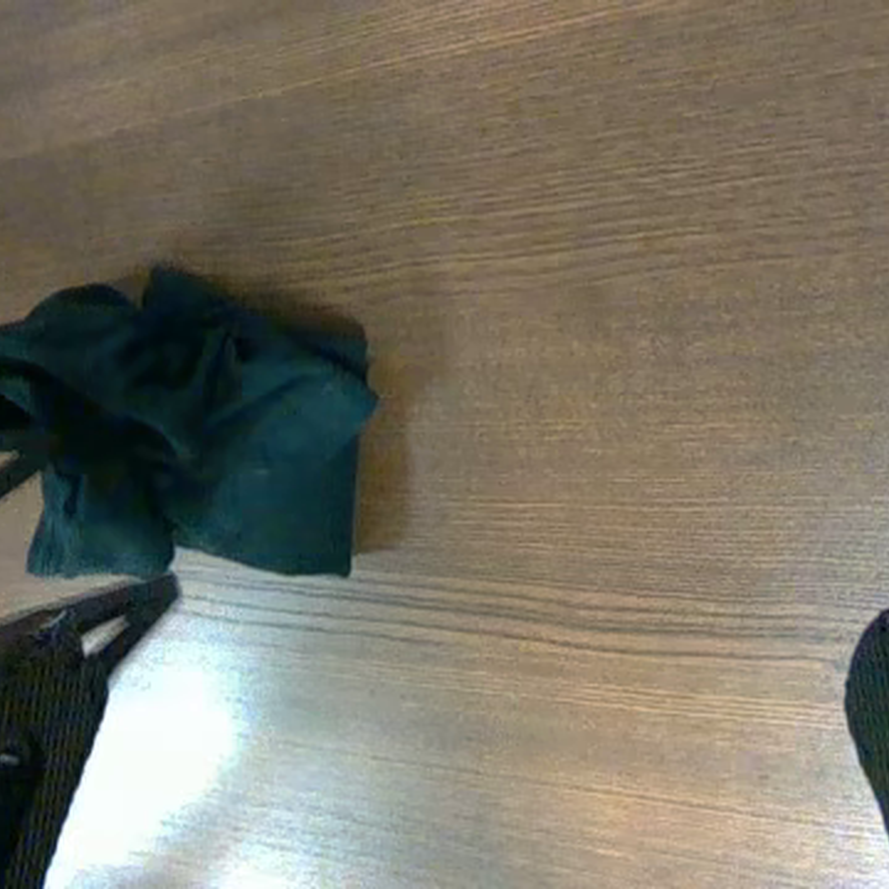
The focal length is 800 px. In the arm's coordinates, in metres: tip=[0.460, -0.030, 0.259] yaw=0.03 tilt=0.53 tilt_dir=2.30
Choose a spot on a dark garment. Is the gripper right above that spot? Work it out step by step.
Dark garment: at (201, 406)
Going straight down, the gripper lands at: (691, 505)
Error right in the picture ≈ -0.213 m
Error up in the picture ≈ 0.041 m
Picture right, in the arm's axes = (cos(yaw), sin(yaw)) = (cos(0.03), sin(0.03)) = (1.000, 0.030)
Picture up, in the arm's axes = (-sin(yaw), cos(yaw)) = (-0.030, 1.000)
Move = error right × picture right + error up × picture up = -0.213 × (1.000, 0.030) + 0.041 × (-0.030, 1.000) = (-0.214, 0.035) m
New position = tip + move = (0.460, -0.030) + (-0.214, 0.035) = (0.246, 0.005) m
Distance to move = √((-0.214)² + 0.035²) = 0.217 m
Lined up (within 0.02 m)? 0.217 ≥ 0.02, so no
